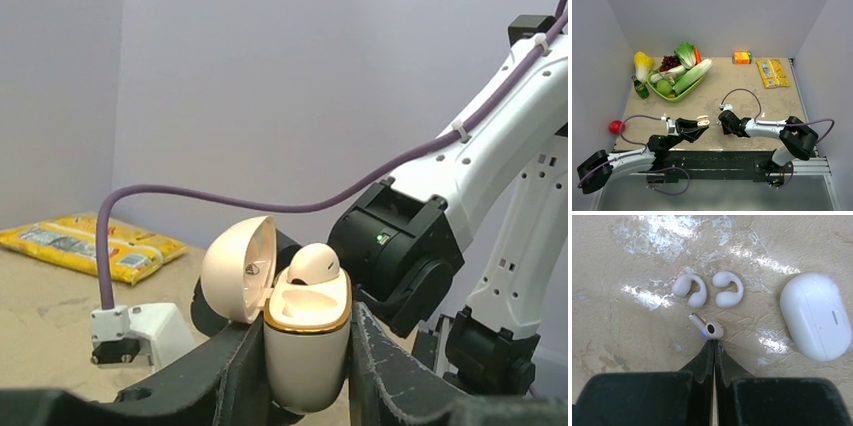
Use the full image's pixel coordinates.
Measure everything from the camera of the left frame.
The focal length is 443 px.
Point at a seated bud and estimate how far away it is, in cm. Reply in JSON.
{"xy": [311, 263], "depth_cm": 13.3}
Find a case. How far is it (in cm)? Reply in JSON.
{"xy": [305, 357], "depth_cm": 11.0}
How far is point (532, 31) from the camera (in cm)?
34.7
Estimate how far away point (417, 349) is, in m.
0.686
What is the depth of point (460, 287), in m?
0.777
